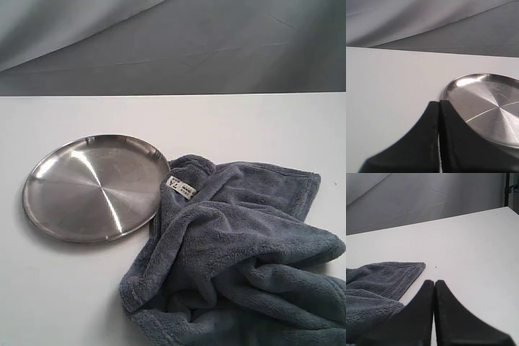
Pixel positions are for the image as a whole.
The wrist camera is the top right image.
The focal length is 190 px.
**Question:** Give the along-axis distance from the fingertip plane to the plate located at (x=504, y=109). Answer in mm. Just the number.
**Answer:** 276

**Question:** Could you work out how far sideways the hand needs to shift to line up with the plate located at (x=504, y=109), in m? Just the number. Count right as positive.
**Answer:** +0.149

